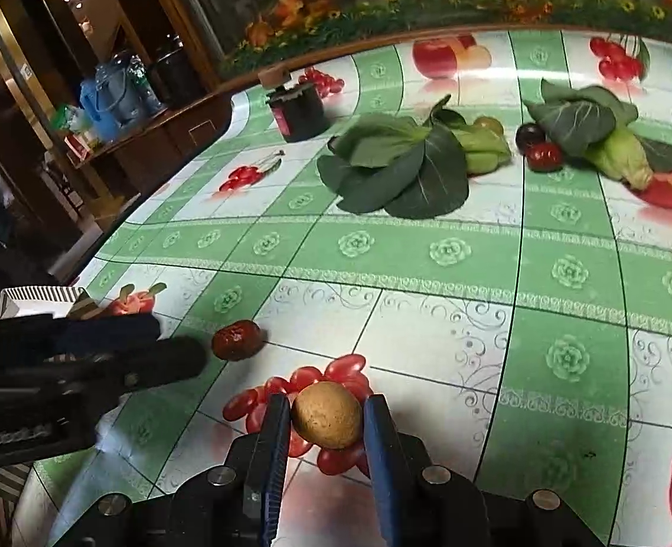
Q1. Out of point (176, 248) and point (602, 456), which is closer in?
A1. Point (602, 456).

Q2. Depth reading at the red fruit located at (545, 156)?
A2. About 0.215m.

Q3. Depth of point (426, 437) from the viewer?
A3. About 0.125m.

